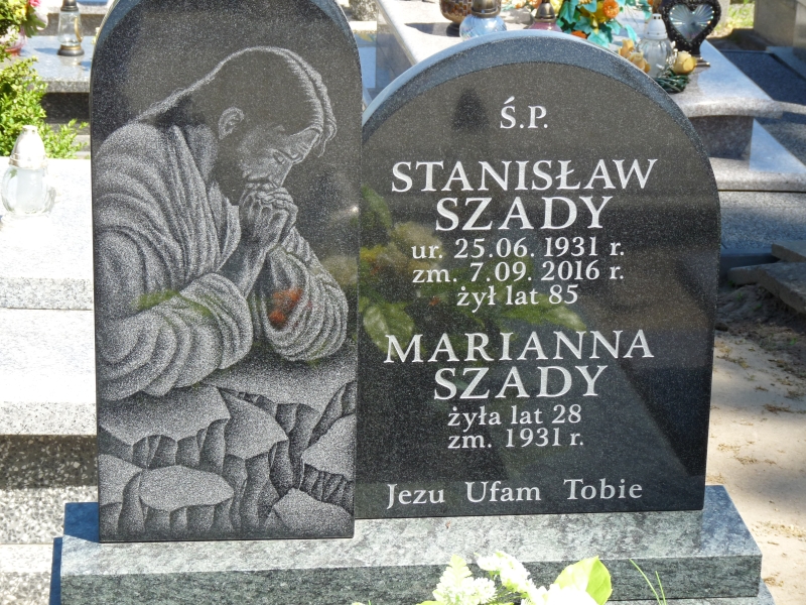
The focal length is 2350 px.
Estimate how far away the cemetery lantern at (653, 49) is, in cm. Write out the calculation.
Endpoints: (648, 20), (664, 71)
True size ≈ 13.2 cm
Size in pixels = √((664 − 648)² + (71 − 20)²) = 53 px
Depth = focal length × true size ÷ size in pixels = 2350 × 13.2 ÷ 53 = 585.3 cm
